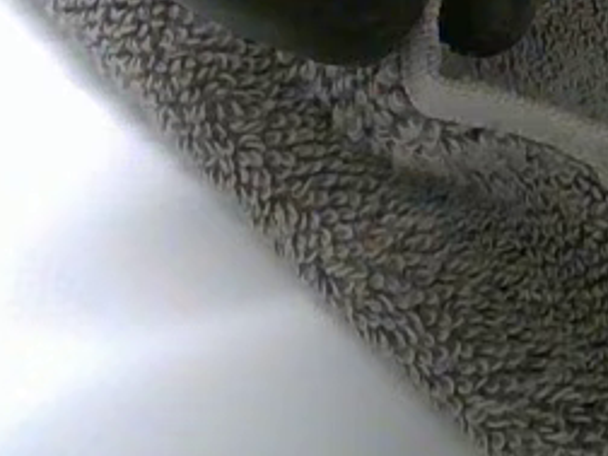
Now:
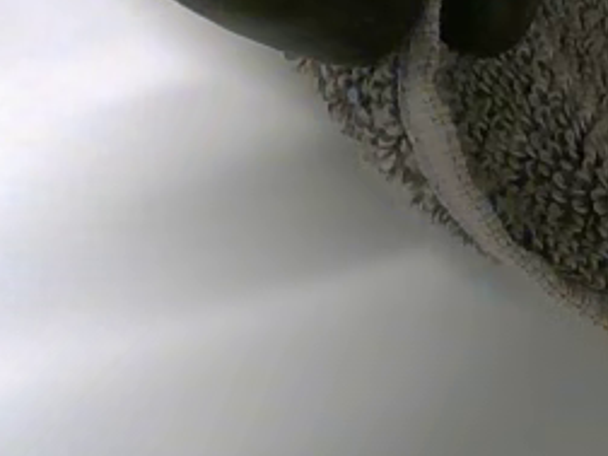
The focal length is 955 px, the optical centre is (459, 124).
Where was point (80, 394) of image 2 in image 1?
out of view
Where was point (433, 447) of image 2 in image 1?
out of view
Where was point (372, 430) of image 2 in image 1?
out of view
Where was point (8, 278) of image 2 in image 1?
out of view
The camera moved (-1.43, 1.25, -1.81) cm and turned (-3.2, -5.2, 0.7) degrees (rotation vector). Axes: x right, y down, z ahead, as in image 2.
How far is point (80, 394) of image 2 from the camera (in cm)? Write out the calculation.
Same point in image 1: out of view, so can't triangulate
Depth by eye: about 19.8 cm
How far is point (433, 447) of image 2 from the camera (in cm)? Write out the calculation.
Same point in image 1: out of view, so can't triangulate
Depth by eye: about 20.1 cm
